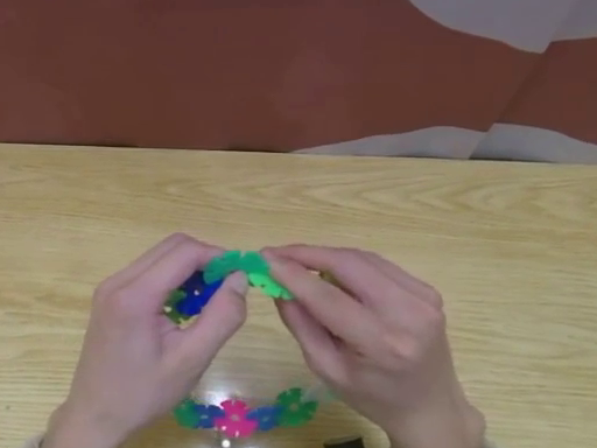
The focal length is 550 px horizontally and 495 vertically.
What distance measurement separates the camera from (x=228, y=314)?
264mm

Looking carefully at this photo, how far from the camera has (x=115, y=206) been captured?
0.55 m

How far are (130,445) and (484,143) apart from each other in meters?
0.47

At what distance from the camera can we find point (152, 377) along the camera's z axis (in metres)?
0.24

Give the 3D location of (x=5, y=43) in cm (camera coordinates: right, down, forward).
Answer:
(-25.5, -17.8, 46.3)

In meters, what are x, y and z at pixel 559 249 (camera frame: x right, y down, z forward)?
(0.240, 0.030, 0.593)

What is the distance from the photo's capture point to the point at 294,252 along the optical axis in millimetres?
296

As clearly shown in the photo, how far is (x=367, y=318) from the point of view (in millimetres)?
266

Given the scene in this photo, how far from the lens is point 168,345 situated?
255 millimetres

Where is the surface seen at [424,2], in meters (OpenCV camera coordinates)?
(0.090, -0.186, 0.478)

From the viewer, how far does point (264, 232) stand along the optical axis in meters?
0.55

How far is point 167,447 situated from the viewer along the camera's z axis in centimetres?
42.5

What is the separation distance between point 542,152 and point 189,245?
0.48 metres

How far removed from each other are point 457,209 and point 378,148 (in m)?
0.11

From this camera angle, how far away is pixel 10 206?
1.757ft
